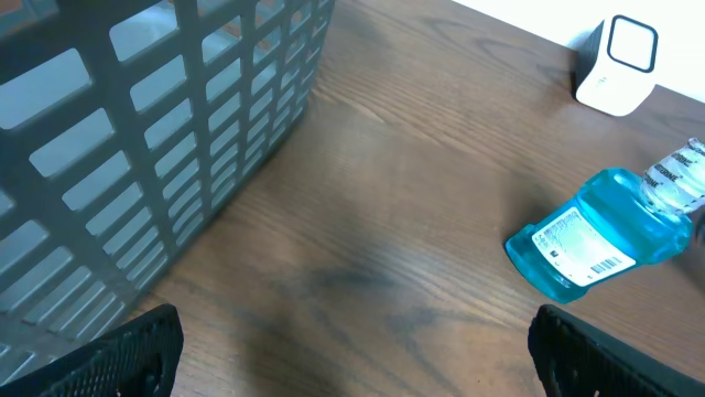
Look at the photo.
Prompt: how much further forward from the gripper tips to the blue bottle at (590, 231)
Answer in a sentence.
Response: The forward offset of the blue bottle at (590, 231) from the gripper's fingertips along the approach axis is 16.2 cm.

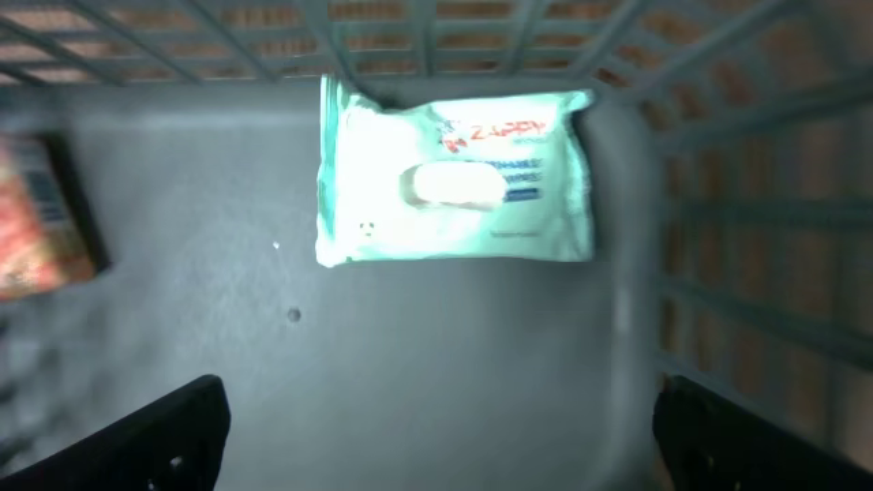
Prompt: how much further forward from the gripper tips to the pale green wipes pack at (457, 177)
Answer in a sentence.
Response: The forward offset of the pale green wipes pack at (457, 177) from the gripper's fingertips along the approach axis is 11.3 cm.

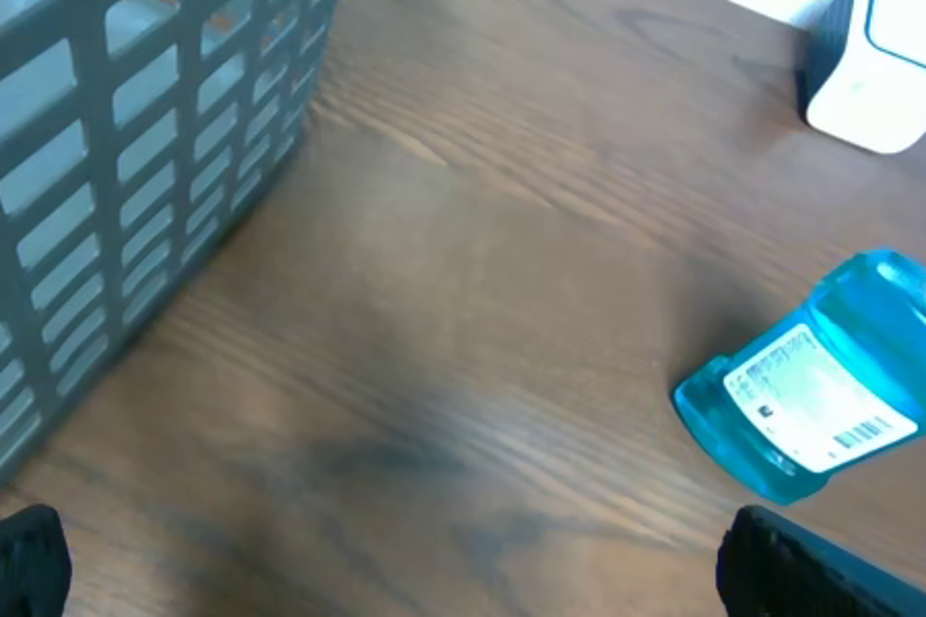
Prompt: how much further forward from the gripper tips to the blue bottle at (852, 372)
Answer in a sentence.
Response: The forward offset of the blue bottle at (852, 372) from the gripper's fingertips along the approach axis is 15.7 cm.

